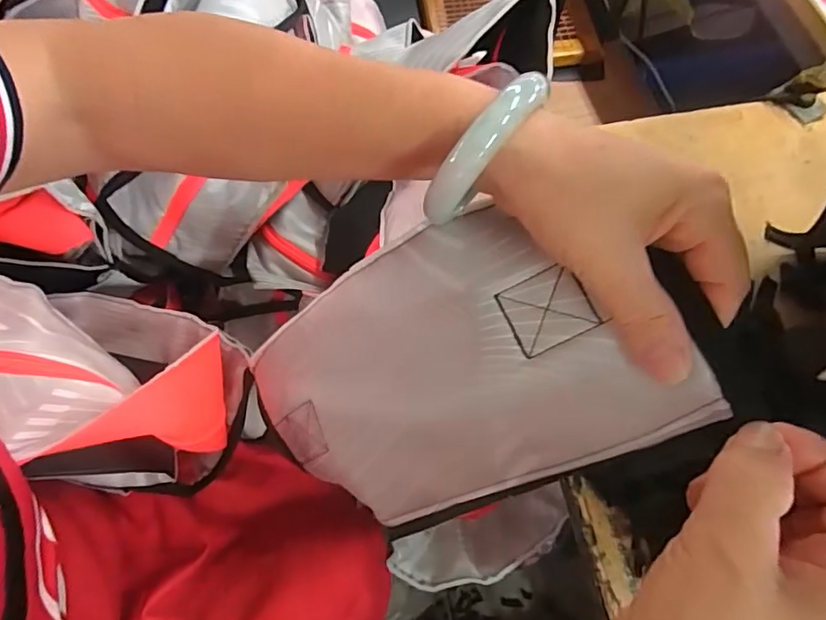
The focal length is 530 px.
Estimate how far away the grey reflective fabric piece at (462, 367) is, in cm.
28.3
